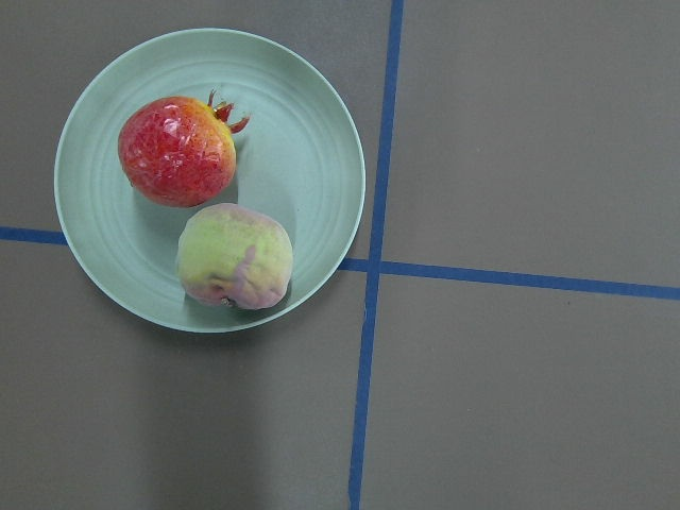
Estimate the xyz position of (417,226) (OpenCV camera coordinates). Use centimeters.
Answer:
(6.2, -2.1, 39.8)

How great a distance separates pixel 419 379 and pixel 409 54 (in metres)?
0.266

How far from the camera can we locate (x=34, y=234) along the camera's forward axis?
0.380 m

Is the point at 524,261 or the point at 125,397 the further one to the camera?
the point at 524,261

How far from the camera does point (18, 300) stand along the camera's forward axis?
0.376m

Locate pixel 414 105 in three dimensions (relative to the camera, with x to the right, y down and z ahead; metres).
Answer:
(0.062, -0.122, 0.404)

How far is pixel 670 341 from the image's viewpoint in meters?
0.406

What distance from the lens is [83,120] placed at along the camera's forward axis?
1.196ft

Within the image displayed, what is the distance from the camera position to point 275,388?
1.257 feet

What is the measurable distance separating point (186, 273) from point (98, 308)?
0.360 feet

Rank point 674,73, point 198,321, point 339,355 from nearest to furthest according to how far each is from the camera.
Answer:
point 198,321 → point 339,355 → point 674,73

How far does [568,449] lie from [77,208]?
0.426m

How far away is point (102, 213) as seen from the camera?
37.1 cm

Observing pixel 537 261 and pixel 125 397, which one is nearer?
pixel 125 397

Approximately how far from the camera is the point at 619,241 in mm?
408

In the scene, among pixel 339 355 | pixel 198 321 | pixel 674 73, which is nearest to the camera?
pixel 198 321

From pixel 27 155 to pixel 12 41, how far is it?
0.093 m

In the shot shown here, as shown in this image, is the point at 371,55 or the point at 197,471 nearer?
the point at 197,471

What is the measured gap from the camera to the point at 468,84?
40.8cm

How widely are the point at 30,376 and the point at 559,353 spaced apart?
41.6cm

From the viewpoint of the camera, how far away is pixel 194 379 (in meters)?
0.380

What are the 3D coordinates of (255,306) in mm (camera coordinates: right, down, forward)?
(-57, 36, 332)

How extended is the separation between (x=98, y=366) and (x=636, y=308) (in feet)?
1.426
